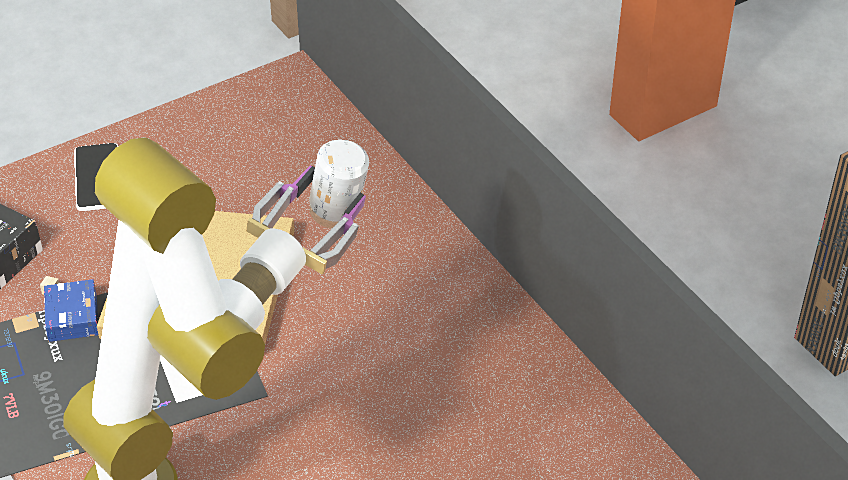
Estimate the distance from the camera to the jar at column 337, row 180. In m, please. Just the number. Answer: 2.01
Estimate the distance from the camera to the box at column 71, row 310. In m, please. Just the number. Answer: 2.31
Estimate the distance from the camera to the surface at column 546, row 188. In m, please. Just the number. Answer: 2.21
Estimate the distance from the camera to the surface at column 387, row 22. In m, please. Just the number. Answer: 2.44
Estimate the distance from the camera to the surface at column 402, row 395. In m, please. Just the number. Answer: 2.25
Estimate the distance from the camera to the surface at column 227, row 258. In m, please. Just the number. Answer: 2.39
